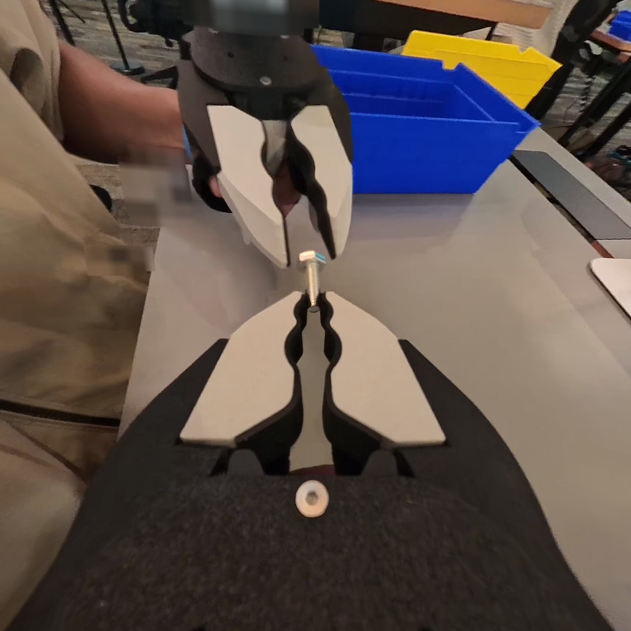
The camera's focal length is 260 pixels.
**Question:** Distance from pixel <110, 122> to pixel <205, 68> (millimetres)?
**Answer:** ~195 mm

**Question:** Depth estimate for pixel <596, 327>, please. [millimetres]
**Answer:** That's 300 mm.

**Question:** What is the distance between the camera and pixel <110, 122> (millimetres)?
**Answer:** I'd estimate 260 mm.

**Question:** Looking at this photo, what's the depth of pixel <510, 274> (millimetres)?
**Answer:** About 329 mm.

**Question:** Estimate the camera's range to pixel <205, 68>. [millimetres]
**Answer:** The camera is 141 mm from pixel <205, 68>.

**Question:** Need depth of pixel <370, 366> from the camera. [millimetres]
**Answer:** Approximately 84 mm.

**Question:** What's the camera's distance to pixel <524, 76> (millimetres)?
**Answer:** 520 mm.

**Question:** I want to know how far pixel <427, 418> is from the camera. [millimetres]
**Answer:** Depth: 68 mm.

